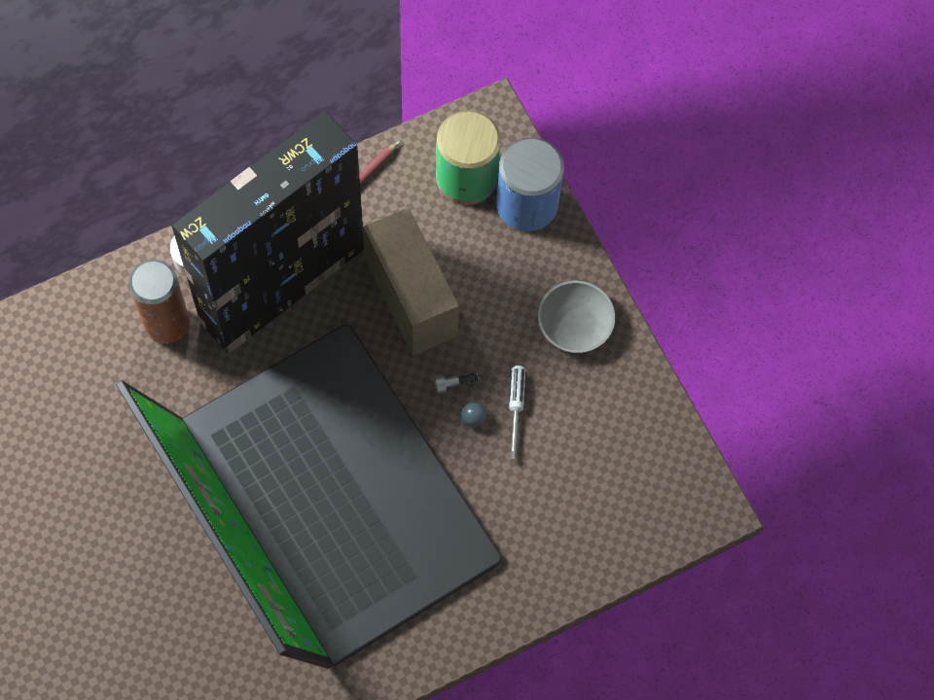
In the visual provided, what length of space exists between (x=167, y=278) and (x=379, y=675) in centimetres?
49.5

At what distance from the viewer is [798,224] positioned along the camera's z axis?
3.290 m

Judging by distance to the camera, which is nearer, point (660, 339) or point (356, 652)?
point (356, 652)

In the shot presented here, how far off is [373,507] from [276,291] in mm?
269

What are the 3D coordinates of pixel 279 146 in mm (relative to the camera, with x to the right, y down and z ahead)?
(-196, -214, 2071)

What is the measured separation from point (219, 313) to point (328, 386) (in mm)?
170

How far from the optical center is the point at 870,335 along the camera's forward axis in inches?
126.94

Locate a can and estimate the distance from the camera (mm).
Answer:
(529, 184), 2251 mm

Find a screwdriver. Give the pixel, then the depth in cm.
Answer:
(517, 401), 225.9 cm

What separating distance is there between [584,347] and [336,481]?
1.074 ft

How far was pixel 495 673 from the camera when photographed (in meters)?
3.021

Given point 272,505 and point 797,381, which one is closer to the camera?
point 272,505

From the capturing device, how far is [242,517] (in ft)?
7.236

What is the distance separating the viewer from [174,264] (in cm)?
232.4

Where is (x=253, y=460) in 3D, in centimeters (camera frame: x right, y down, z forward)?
(-24.1, 12.5, 223.3)

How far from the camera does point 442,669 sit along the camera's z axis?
7.115 feet

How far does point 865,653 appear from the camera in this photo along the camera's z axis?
3.044m

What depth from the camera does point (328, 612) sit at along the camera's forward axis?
85.64 inches

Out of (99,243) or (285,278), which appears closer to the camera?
(285,278)
